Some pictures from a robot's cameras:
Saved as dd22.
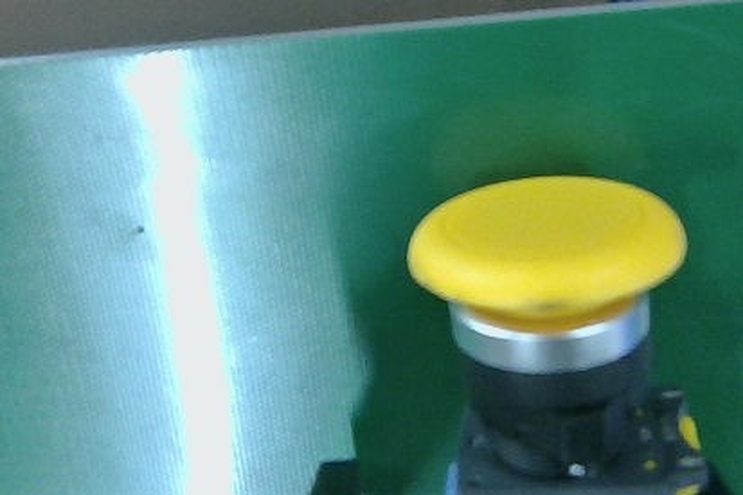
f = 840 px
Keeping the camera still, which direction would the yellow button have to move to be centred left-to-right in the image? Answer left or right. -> left
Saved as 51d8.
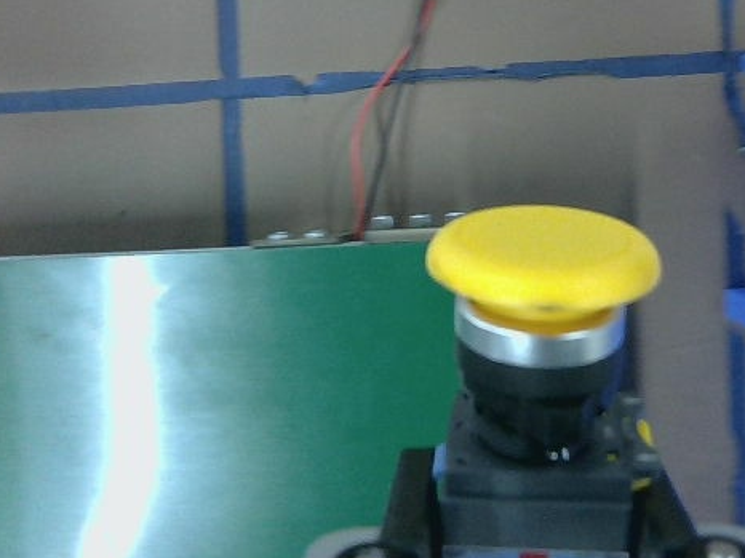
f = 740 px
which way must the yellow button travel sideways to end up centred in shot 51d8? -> left
